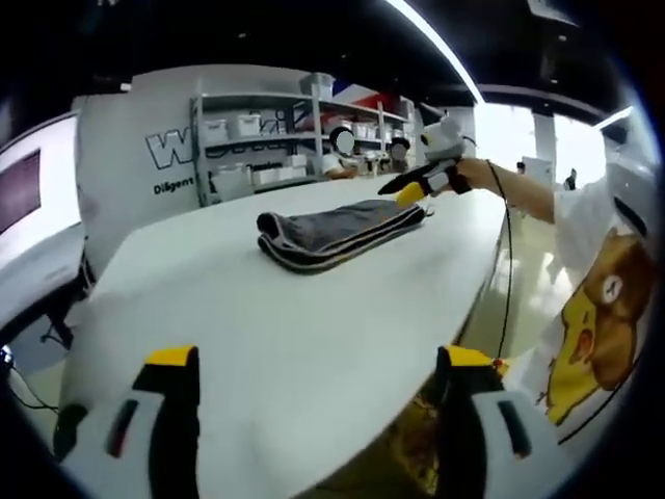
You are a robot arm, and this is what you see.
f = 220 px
- How far away from the viewer does the grey towel at <338, 229> sit? A rough figure will do. Don't use digits.
- forty-two centimetres
- So how far away from us is the white table at <260, 312> in this picture? A rough figure will do. Don't use digits.
- twenty-four centimetres
- I need to know if the spot at pixel <486, 297> is closer than 300 centimetres to the camera. (Y/N)
- Y
- The spot at pixel <190, 103> — depth? A rough figure will do. Don't use digits.
- one hundred eighty-two centimetres
- what's the real distance the grey towel at <338, 229> to the white table at <260, 312>
A rough figure will do. Don't use digits.
- twenty-three centimetres
- Depth of the spot at pixel <270, 147> minus depth of the spot at pixel <425, 323>? A rough figure will do. Don't use digits.
- two hundred sixty-one centimetres
